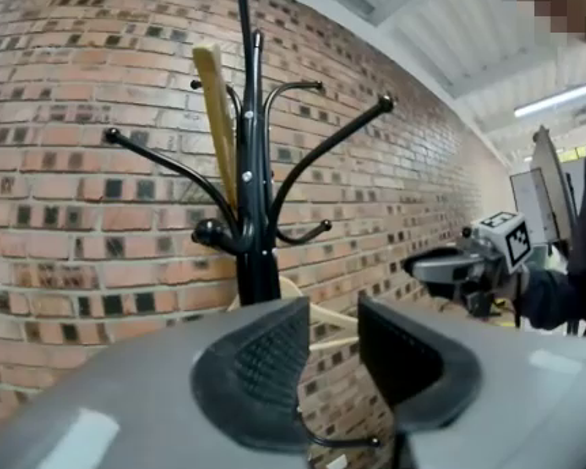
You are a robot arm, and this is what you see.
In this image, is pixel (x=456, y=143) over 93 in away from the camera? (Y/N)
N.

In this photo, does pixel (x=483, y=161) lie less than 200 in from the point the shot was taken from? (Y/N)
Y.

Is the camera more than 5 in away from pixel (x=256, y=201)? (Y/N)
Y.

